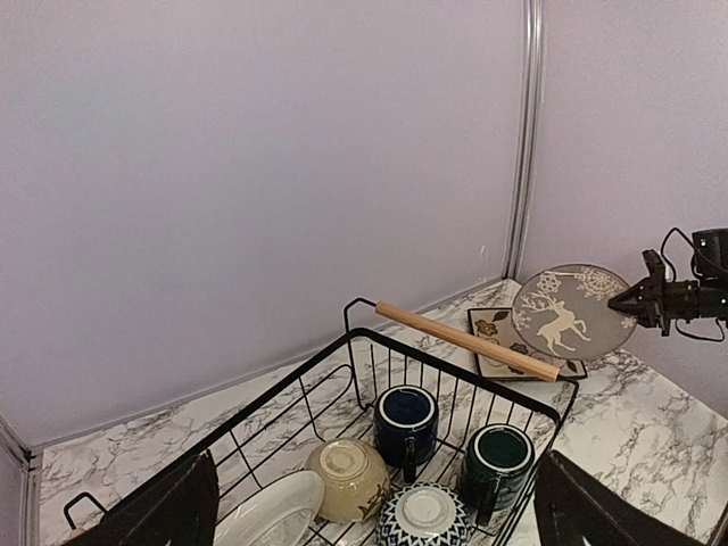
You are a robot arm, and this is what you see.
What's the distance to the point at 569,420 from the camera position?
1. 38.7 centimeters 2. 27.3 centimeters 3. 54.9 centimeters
3. 54.9 centimeters
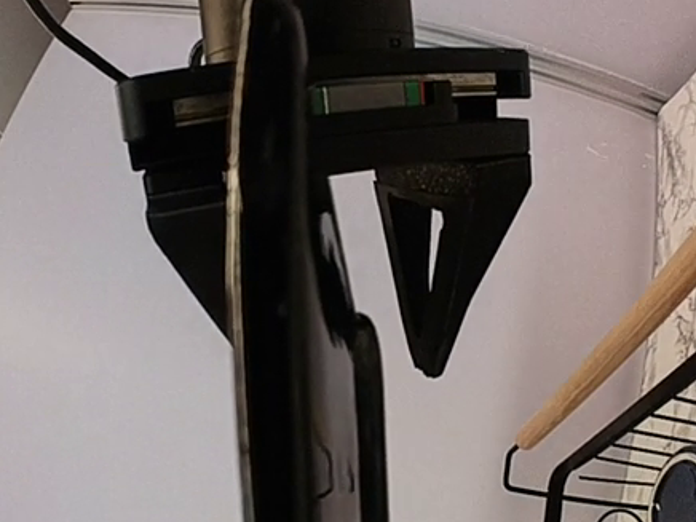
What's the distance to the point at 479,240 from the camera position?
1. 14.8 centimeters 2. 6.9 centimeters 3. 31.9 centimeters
1. 14.8 centimeters
